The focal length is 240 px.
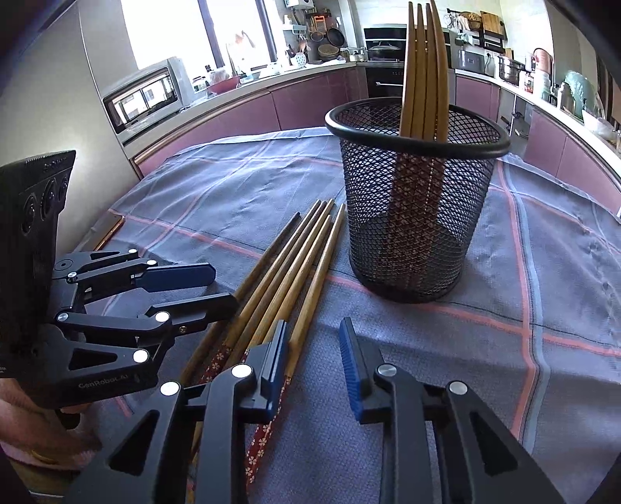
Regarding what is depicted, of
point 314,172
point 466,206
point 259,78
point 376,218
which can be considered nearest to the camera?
point 466,206

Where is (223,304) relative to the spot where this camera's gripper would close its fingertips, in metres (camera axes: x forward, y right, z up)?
(0.005, -0.054, 0.015)

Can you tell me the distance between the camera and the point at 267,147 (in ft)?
1.063

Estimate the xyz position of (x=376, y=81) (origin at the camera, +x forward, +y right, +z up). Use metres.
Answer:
(1.629, 0.593, 1.713)

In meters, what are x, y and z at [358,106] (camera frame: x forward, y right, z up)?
(0.112, 0.027, 0.093)

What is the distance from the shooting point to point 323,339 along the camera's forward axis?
129 millimetres

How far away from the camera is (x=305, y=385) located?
11.4cm

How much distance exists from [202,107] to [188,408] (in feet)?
2.936

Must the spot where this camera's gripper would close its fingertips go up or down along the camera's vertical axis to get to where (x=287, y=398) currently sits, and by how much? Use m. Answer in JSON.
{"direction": "down", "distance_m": 0.031}

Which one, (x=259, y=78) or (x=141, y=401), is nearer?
(x=141, y=401)

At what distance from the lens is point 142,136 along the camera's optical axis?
1.609 ft

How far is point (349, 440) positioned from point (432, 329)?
0.243 ft

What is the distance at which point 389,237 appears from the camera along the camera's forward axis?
108 mm

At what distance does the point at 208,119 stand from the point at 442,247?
2.894 ft

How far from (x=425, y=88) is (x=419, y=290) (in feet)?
0.396

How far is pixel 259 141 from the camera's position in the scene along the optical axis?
1.139ft

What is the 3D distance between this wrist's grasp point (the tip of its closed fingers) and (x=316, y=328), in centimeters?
0.6

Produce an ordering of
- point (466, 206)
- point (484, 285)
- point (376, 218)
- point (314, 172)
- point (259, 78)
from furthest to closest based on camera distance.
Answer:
1. point (259, 78)
2. point (314, 172)
3. point (484, 285)
4. point (376, 218)
5. point (466, 206)

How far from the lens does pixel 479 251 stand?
14.5cm

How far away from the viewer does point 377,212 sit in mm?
103

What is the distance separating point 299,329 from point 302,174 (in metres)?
0.181

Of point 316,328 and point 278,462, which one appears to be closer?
point 278,462

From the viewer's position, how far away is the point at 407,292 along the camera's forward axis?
129mm

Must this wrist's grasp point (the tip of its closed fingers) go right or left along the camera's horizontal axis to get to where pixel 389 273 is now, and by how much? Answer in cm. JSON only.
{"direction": "right", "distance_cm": 4.1}

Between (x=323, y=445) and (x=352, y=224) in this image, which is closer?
(x=323, y=445)

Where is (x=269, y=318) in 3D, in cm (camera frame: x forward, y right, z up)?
(13.9, -2.5, -3.0)

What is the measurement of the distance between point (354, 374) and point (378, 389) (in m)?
0.011
